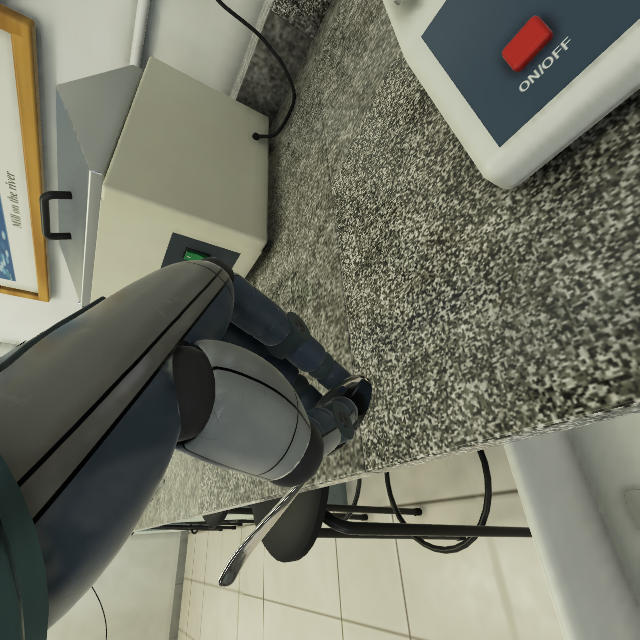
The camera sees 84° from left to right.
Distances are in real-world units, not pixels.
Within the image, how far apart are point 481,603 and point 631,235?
1314mm

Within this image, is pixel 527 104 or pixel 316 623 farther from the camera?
pixel 316 623

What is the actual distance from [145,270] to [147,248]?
5.5cm

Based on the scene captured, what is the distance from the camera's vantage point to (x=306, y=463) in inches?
4.20

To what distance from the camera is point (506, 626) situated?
98.7 cm

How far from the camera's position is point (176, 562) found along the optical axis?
3646 mm

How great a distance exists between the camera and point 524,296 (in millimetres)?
182

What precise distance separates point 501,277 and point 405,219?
0.106 metres

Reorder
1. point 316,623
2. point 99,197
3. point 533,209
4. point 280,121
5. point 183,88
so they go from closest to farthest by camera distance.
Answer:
1. point 533,209
2. point 99,197
3. point 183,88
4. point 280,121
5. point 316,623

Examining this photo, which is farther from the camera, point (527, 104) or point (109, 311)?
point (527, 104)

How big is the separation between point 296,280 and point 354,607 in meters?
1.654

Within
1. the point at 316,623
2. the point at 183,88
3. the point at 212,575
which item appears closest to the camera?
the point at 183,88

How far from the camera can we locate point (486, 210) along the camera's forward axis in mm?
214

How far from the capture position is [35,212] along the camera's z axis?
960 mm

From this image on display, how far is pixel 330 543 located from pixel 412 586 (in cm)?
54.5

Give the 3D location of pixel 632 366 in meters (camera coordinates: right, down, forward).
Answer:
(0.122, 0.018, 0.138)

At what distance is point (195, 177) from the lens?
20.32 inches

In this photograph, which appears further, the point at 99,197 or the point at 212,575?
the point at 212,575

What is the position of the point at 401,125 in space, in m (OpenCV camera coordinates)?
(0.072, -0.172, 0.314)

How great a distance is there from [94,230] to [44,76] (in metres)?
0.446

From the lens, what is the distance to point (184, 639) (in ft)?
10.519

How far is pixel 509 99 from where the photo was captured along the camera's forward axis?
16.2 centimetres

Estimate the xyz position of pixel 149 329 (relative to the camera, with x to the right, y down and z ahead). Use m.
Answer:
(-0.037, 0.002, 0.077)
